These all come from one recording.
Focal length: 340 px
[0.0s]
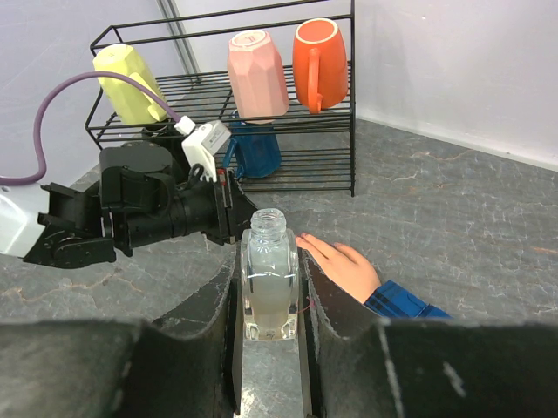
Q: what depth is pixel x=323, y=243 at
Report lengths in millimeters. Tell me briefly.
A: The image puts pixel x=323, y=243 at a depth of 504 mm.
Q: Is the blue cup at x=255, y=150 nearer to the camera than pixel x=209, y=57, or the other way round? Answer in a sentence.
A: The nearer to the camera, of pixel x=209, y=57 and the blue cup at x=255, y=150, is the blue cup at x=255, y=150.
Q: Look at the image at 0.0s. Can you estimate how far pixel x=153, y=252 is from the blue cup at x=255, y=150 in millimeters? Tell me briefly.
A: Straight-line distance, the blue cup at x=255, y=150 to pixel x=153, y=252: 246 mm.
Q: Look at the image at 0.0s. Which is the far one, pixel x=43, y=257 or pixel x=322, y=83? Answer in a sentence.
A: Depth comparison of pixel x=43, y=257 and pixel x=322, y=83: the farther is pixel x=322, y=83.
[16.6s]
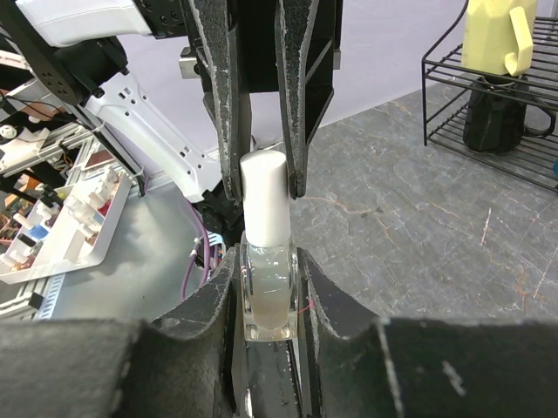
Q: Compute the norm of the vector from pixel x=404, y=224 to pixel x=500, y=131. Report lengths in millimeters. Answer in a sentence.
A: In the real scene, pixel x=404, y=224 and pixel x=500, y=131 are separated by 202 mm, point to point.
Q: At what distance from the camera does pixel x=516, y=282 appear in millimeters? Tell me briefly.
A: Along the camera's viewing axis, pixel x=516, y=282 is 425 mm out.
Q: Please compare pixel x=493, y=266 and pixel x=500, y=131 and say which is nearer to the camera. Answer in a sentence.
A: Between pixel x=493, y=266 and pixel x=500, y=131, the one that comes first in depth is pixel x=493, y=266.
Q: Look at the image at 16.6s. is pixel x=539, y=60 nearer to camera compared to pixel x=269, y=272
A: No
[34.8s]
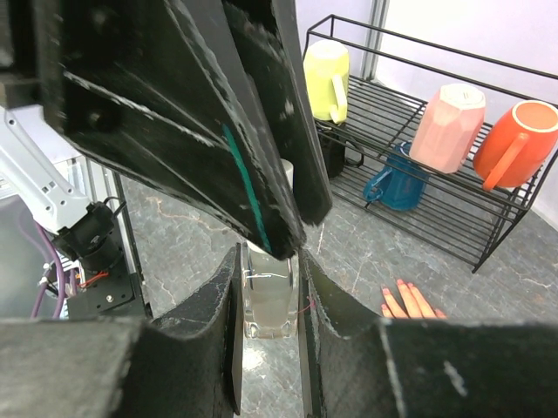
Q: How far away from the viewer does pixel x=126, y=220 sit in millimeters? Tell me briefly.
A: The z-distance from the camera to pixel x=126, y=220 is 661 mm.
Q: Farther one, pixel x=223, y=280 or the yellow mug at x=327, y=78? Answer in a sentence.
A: In this photo, of pixel x=223, y=280 and the yellow mug at x=327, y=78, the more distant one is the yellow mug at x=327, y=78.
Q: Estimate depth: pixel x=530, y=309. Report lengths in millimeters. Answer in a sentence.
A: From where the picture was taken, pixel x=530, y=309 is about 525 mm away.
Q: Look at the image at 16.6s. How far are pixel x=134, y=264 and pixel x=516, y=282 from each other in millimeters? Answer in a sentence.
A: A string stretched from pixel x=134, y=264 to pixel x=516, y=282 would measure 651 mm.
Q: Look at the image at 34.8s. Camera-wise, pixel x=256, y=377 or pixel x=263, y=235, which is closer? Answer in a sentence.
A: Of pixel x=256, y=377 and pixel x=263, y=235, nearest the camera position is pixel x=263, y=235.
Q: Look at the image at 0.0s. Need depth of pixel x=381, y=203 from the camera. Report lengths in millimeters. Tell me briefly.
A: Pixel x=381, y=203 appears at a camera distance of 563 mm.
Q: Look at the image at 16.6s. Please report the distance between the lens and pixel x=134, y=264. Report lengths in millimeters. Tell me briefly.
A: The distance between the lens and pixel x=134, y=264 is 693 mm.
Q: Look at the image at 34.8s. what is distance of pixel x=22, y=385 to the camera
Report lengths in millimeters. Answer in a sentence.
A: Relative to the camera, pixel x=22, y=385 sits at a depth of 29 mm.
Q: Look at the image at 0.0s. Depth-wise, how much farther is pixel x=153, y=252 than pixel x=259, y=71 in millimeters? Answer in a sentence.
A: Along the optical axis, pixel x=153, y=252 is offset behind pixel x=259, y=71 by 119 mm.
